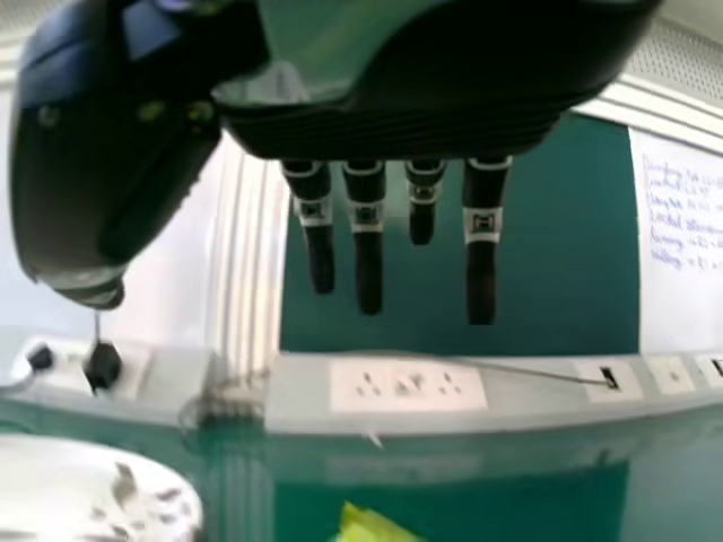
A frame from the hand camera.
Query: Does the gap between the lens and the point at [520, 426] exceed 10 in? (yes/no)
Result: Yes
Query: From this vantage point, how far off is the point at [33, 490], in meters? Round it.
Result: About 0.22 m
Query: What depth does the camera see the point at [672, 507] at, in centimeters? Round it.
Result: About 26 cm
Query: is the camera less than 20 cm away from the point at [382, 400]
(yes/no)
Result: No
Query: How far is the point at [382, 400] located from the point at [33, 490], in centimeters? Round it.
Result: About 42 cm
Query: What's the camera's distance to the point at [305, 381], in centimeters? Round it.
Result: About 56 cm
